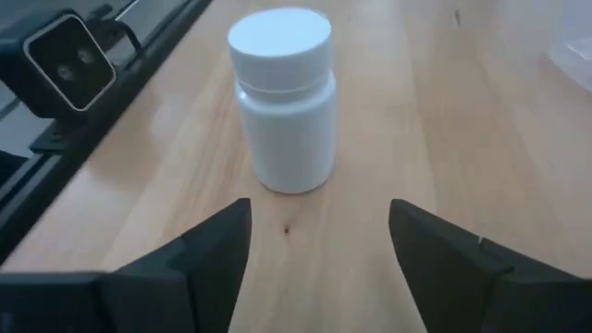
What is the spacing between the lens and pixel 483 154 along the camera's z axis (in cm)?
14.8

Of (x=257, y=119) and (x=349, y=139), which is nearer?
(x=257, y=119)

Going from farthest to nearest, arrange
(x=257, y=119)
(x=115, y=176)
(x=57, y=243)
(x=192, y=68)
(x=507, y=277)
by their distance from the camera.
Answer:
1. (x=192, y=68)
2. (x=115, y=176)
3. (x=57, y=243)
4. (x=257, y=119)
5. (x=507, y=277)

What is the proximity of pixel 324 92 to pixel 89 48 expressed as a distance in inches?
6.20

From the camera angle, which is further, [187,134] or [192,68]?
[192,68]

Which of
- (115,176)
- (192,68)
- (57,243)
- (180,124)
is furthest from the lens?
(192,68)

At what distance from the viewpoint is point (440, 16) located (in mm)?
249

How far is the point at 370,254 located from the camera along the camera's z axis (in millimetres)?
118

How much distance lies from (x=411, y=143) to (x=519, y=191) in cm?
5.1

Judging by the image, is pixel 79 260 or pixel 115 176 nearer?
pixel 79 260

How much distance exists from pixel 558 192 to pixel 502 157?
26mm

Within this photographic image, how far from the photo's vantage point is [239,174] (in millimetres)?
152

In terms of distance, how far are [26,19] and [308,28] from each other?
0.536ft

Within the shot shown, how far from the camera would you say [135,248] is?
129 mm

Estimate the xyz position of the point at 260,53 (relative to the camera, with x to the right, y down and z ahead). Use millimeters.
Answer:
(-11, -35, 91)

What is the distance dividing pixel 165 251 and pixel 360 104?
144 millimetres

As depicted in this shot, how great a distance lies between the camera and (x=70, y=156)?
16.8 cm

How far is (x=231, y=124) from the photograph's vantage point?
7.03 inches

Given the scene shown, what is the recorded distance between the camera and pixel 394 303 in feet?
0.346

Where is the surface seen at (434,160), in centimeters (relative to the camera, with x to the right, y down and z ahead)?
(6.8, -0.3, 14.7)

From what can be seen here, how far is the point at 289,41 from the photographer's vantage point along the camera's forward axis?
9.4 cm

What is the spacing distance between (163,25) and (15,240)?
20.8 centimetres

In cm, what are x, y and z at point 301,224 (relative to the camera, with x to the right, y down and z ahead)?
(0.2, 2.5, 13.0)
